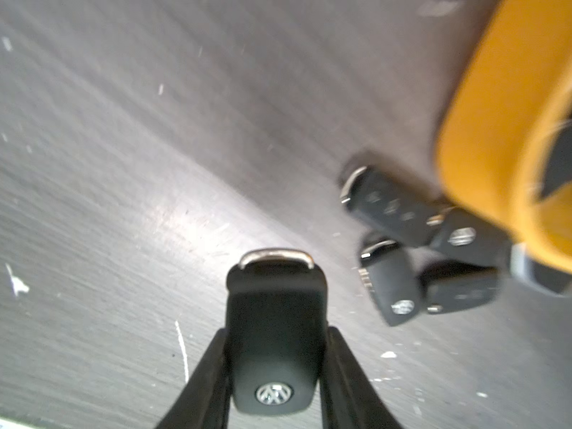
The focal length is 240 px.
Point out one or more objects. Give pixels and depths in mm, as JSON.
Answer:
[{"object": "black car key", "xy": [274, 345], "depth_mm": 71}]

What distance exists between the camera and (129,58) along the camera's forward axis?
11.2 centimetres

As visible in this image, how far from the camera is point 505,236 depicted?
6.74 inches

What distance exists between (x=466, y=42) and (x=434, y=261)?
13.4 cm

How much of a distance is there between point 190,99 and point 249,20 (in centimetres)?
4.7

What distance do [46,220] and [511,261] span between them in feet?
1.061

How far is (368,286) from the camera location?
179 mm

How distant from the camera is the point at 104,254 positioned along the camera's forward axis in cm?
14.1

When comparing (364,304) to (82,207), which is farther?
(364,304)

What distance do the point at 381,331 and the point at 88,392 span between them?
9.02 inches

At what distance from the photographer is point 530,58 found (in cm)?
10.3

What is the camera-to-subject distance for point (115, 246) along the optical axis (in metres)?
0.141

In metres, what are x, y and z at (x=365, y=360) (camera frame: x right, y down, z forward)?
(0.067, 0.117, 0.213)

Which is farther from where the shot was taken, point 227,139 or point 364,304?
point 364,304

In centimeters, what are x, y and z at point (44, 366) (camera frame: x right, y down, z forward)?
(-16.7, 9.8, 15.8)

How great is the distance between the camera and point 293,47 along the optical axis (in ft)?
0.408

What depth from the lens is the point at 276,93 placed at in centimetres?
13.0
